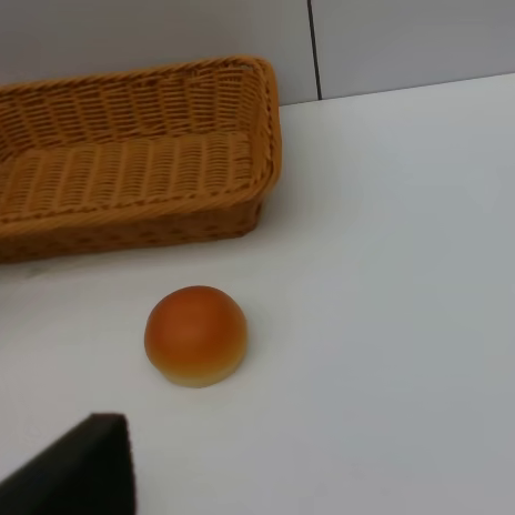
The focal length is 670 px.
**10cm wide hole, the red-yellow peach-like fruit pass or not
True or false?**
true

**Estimate the distance from the camera to the orange-tan basket. Answer in centimeters.**
approx. 47.7cm

**how far apart the orange-tan basket at (x=131, y=216) and the red-yellow peach-like fruit at (x=195, y=335)
Answer in centimeters.**
approx. 11.2cm

